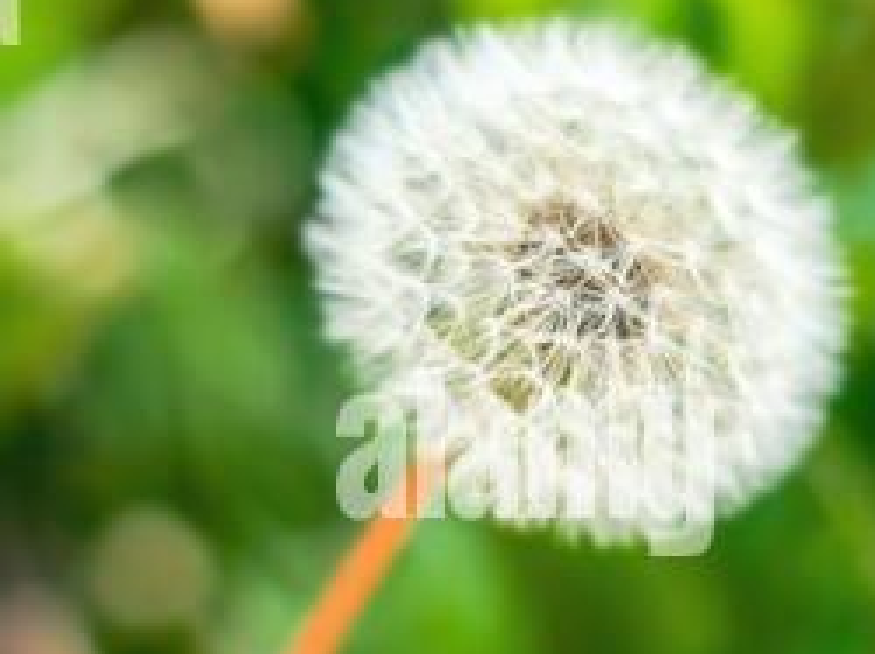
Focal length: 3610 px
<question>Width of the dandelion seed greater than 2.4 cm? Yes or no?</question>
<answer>yes</answer>
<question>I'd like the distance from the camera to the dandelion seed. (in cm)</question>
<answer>27.7</answer>
